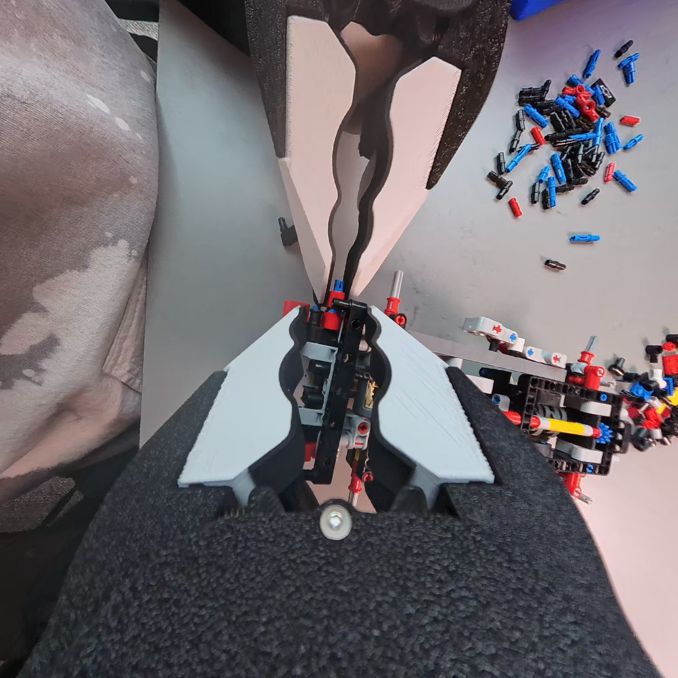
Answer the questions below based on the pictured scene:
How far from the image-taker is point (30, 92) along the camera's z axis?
12.2 cm

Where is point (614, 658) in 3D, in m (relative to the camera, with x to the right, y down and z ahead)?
(0.039, 0.045, 0.040)

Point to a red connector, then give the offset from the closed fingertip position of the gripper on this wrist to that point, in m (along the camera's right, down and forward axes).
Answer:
[332,317], offset (-0.003, 0.004, -0.015)

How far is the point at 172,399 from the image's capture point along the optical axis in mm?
196

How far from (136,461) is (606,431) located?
0.857 ft

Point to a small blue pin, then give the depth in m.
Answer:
[338, 284], 0.140 m

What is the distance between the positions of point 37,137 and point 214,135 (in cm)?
10.3

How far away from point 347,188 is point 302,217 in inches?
4.50

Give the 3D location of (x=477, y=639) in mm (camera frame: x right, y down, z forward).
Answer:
(19, 42, 39)

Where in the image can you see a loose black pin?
(288, 231)

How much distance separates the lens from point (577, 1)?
0.799ft

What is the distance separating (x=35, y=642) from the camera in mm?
168

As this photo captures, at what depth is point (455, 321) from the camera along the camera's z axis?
0.227m

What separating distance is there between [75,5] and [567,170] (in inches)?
13.43

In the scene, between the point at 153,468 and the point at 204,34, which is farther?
the point at 204,34

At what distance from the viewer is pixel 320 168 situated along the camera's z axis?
113 millimetres

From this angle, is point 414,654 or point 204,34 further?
point 204,34

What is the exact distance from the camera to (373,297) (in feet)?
0.714

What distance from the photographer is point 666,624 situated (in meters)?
0.253
